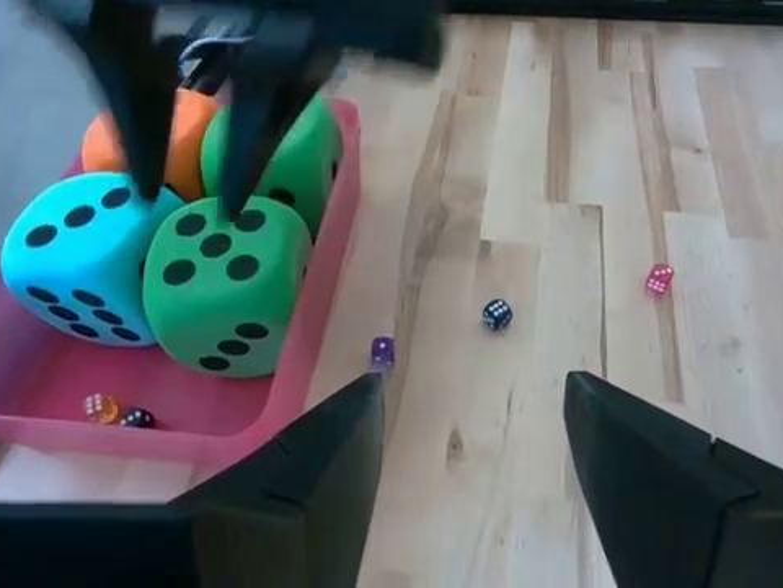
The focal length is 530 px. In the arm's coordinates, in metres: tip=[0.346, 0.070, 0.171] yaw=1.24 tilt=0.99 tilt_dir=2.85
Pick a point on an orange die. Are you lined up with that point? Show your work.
Orange die: pixel (194, 105)
Where the gripper would land, going straight down: (472, 562)
Error right in the picture ≈ -0.176 m
Error up in the picture ≈ 0.265 m
Picture right, in the arm's axes = (cos(yaw), sin(yaw)) = (cos(1.24), sin(1.24)) = (0.325, 0.946)
Picture up, in the arm's axes = (-sin(yaw), cos(yaw)) = (-0.946, 0.325)
Move = error right · picture right + error up · picture up = -0.176 · (0.325, 0.946) + 0.265 · (-0.946, 0.325) = (-0.308, -0.080) m
Goal = tip + move = (0.346, 0.070) + (-0.308, -0.080) = (0.038, -0.010) m
Distance to move = √((-0.308)² + (-0.080)²) = 0.318 m
Lined up (within 0.02 m)? 0.318 ≥ 0.02, so no
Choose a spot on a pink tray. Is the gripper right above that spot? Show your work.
Pink tray: pixel (4, 378)
Where the gripper would land, going straight down: (472, 562)
Error right in the picture ≈ -0.277 m
Error up in the picture ≈ 0.098 m
Picture right, in the arm's axes = (cos(yaw), sin(yaw)) = (cos(1.24), sin(1.24)) = (0.325, 0.946)
Picture up, in the arm's axes = (-sin(yaw), cos(yaw)) = (-0.946, 0.325)
Move = error right · picture right + error up · picture up = -0.277 · (0.325, 0.946) + 0.098 · (-0.946, 0.325) = (-0.183, -0.230) m
Goal = tip + move = (0.346, 0.070) + (-0.183, -0.230) = (0.163, -0.160) m
Distance to move = √((-0.183)² + (-0.230)²) = 0.294 m
Lined up (within 0.02 m)? 0.294 ≥ 0.02, so no
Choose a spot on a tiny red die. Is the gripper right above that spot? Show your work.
Tiny red die: pixel (659, 278)
Where the gripper would land, going straight down: (472, 562)
Error right in the picture ≈ 0.128 m
Error up in the picture ≈ 0.163 m
Picture right, in the arm's axes = (cos(yaw), sin(yaw)) = (cos(1.24), sin(1.24)) = (0.325, 0.946)
Picture up, in the arm's axes = (-sin(yaw), cos(yaw)) = (-0.946, 0.325)
Move = error right · picture right + error up · picture up = 0.128 · (0.325, 0.946) + 0.163 · (-0.946, 0.325) = (-0.113, 0.174) m
Goal = tip + move = (0.346, 0.070) + (-0.113, 0.174) = (0.233, 0.244) m
Distance to move = √((-0.113)² + 0.174²) = 0.207 m
Lined up (within 0.02 m)? 0.207 ≥ 0.02, so no
